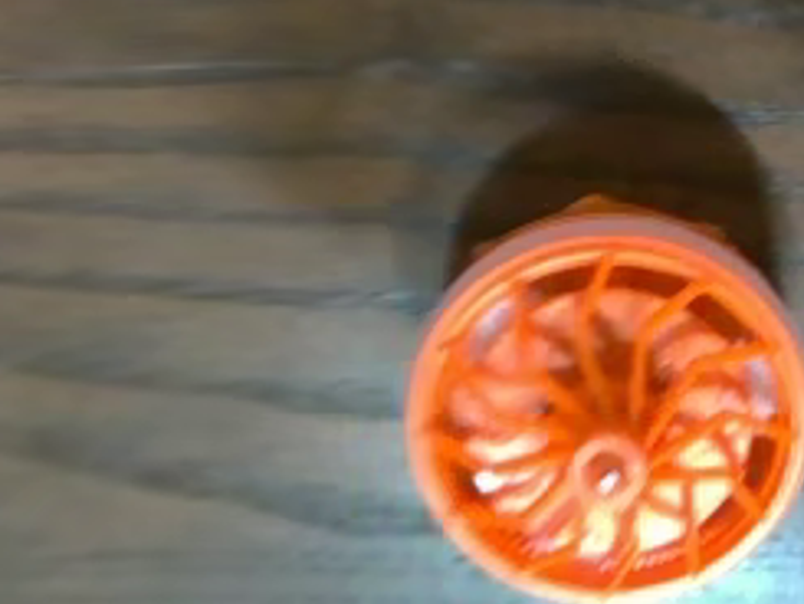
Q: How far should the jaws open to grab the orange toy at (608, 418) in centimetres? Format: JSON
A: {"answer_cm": 5.1}
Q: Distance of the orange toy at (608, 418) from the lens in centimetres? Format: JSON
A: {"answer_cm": 13.0}
